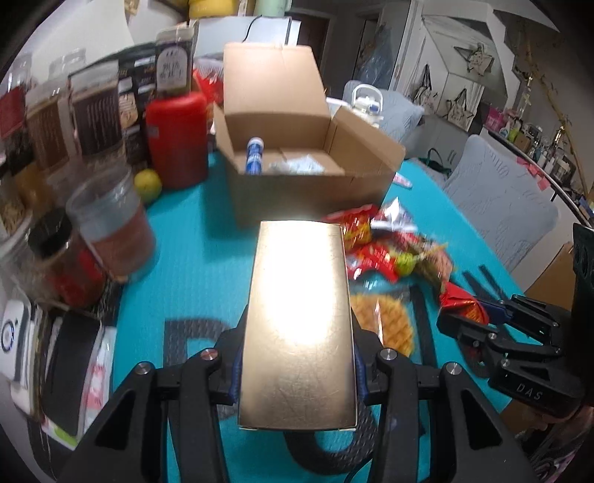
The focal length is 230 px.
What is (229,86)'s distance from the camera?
14.18 inches

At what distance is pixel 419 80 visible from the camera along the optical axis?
1.413m

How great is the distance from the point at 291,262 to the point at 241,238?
192mm

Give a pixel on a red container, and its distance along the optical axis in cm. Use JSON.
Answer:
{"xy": [178, 138], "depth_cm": 27.0}

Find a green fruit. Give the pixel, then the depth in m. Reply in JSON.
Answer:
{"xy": [147, 185], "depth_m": 0.283}

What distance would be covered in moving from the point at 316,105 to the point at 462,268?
436 millimetres

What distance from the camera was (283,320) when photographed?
0.289 ft

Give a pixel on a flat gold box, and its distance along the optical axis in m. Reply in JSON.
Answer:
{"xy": [299, 316], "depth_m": 0.089}

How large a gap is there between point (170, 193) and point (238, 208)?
6.36 inches

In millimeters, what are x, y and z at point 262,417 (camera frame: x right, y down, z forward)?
(-12, 59, 64)

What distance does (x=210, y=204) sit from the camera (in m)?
0.322

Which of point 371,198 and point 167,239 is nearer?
point 167,239

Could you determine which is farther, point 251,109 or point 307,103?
point 307,103

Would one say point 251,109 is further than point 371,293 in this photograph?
Yes

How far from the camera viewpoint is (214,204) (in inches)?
12.71

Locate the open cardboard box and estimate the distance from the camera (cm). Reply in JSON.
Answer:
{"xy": [308, 186], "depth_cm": 26.7}

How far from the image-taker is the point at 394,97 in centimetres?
67.7

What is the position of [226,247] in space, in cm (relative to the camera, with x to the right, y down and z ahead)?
(-8.5, -0.5, 27.0)

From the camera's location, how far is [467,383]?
5.1cm

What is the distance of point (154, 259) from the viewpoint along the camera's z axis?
0.231 meters

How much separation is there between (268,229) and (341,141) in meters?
0.392
